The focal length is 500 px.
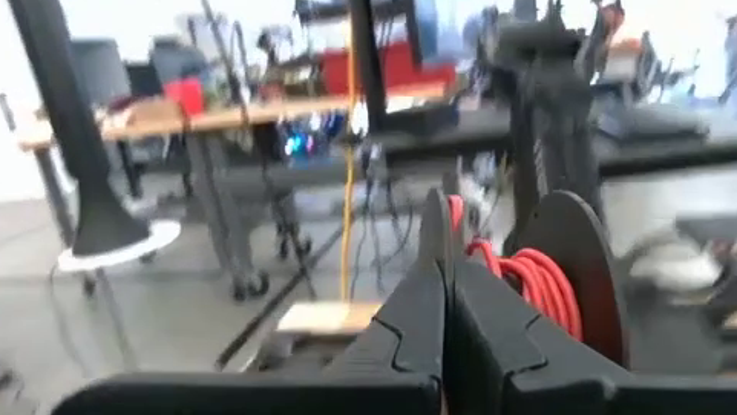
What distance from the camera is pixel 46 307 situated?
3.048 m

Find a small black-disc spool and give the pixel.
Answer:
(564,258)

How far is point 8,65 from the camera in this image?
4.921m

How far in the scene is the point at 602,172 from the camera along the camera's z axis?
87.3cm

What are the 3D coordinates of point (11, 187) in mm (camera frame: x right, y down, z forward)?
(-3626, -207, 5220)

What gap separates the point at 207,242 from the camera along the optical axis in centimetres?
371.1

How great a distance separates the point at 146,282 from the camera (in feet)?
10.349

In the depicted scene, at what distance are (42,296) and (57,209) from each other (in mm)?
588

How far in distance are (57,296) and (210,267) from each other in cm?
94.1

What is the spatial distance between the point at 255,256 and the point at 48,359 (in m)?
1.130

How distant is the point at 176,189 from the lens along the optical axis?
3585 mm

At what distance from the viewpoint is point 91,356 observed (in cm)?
238.8

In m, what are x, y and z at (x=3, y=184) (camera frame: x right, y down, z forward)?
(-3.686, -0.237, 5.197)

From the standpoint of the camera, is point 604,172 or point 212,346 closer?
point 604,172

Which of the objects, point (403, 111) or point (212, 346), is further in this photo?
point (212, 346)

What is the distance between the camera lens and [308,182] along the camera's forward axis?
236.0cm

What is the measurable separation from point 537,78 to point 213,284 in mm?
2816

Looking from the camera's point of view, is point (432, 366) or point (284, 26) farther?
point (284, 26)
